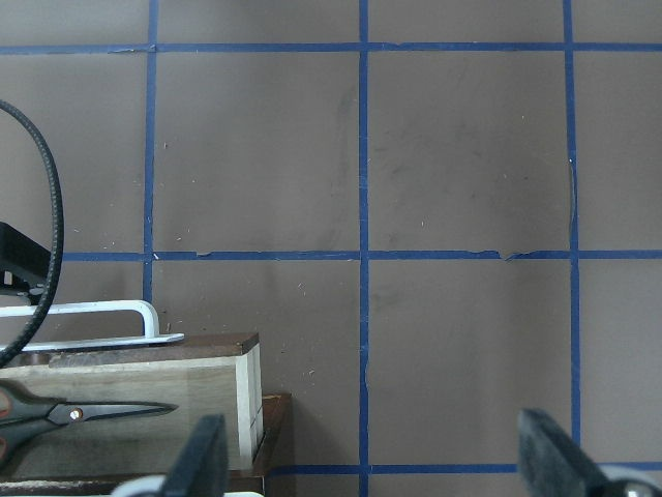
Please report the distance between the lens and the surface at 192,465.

0.12 metres.

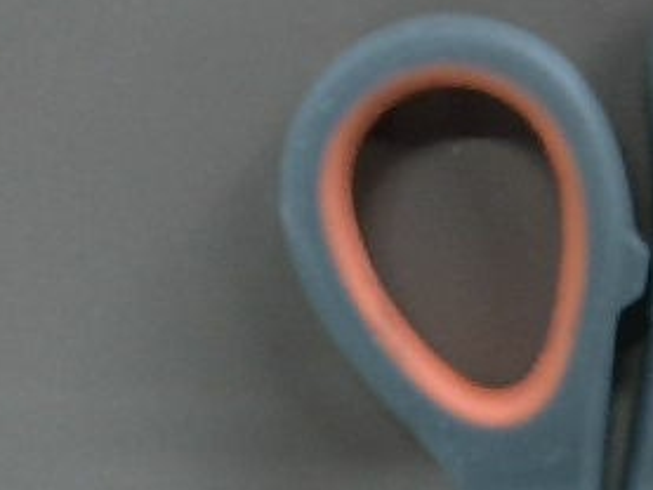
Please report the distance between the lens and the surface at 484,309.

0.14 metres.

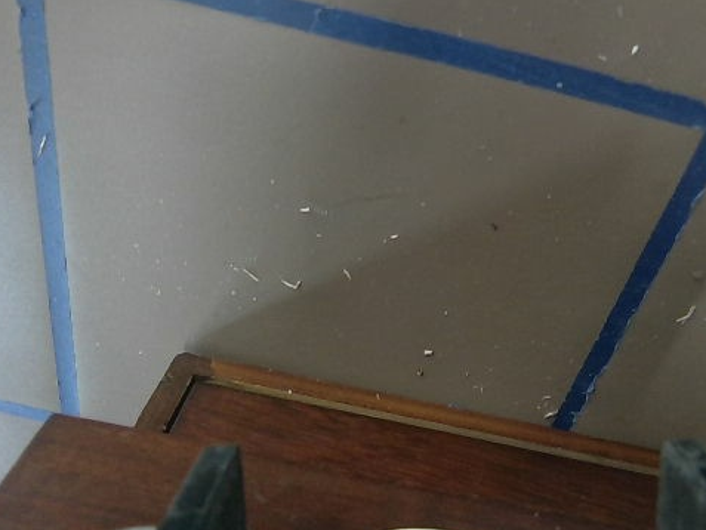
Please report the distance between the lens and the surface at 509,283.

0.28 metres.

